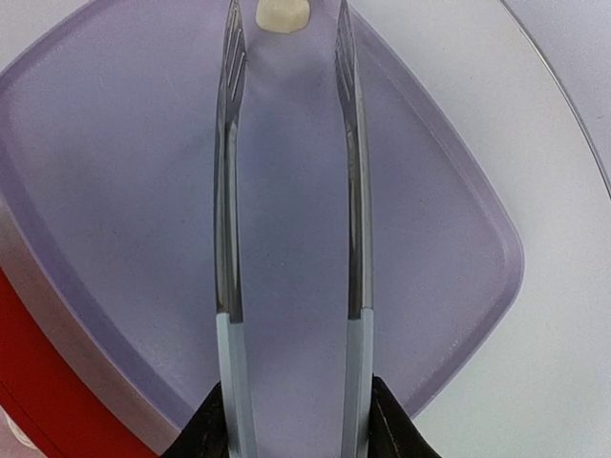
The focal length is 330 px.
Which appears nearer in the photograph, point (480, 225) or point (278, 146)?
point (278, 146)

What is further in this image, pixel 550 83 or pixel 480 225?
pixel 550 83

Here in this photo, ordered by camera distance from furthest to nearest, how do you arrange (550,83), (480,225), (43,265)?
(550,83) → (480,225) → (43,265)

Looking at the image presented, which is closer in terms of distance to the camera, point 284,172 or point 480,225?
point 284,172

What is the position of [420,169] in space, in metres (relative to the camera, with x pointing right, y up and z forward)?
(0.070, 0.035, 0.179)

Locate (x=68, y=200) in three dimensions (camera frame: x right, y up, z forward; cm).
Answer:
(-11.8, 1.5, 13.9)

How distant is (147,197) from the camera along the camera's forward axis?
149mm

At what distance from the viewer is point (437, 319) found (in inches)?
6.96

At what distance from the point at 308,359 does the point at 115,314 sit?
10.1 centimetres

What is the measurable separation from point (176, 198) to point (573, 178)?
1.023 feet

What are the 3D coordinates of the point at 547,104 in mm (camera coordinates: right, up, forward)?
(219, 110, 217)

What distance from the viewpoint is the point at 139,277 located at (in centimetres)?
14.6

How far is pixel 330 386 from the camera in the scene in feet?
0.533

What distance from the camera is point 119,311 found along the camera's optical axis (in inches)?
5.63

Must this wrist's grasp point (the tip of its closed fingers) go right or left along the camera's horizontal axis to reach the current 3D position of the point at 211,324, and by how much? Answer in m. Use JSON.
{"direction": "left", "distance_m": 0.042}

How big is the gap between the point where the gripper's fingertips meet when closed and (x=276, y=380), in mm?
69

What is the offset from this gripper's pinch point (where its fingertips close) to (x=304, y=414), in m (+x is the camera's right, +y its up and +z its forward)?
(0.004, -0.048, 0.065)

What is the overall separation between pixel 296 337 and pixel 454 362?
103mm

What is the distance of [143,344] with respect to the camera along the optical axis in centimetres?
14.4

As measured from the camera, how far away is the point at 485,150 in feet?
0.636

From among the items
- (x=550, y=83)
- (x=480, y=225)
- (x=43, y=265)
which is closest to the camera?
(x=43, y=265)

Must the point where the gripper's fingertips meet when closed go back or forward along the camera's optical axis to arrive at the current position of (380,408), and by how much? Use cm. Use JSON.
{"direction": "back", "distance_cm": 1.9}

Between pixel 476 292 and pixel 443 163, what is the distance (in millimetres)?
83

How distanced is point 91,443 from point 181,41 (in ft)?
0.687

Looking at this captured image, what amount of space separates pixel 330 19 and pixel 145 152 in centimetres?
13.4

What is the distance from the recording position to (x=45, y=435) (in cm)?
8.6

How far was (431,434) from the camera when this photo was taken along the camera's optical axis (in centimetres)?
17.6
